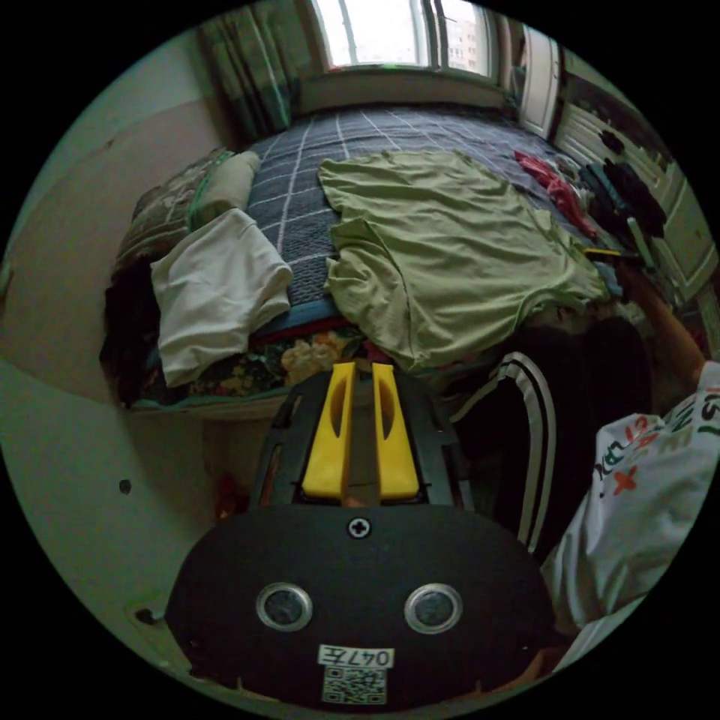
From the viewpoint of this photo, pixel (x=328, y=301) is 38.4cm away.
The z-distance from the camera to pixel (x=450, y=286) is 36.5cm.
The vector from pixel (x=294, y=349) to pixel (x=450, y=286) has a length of 31.4cm.
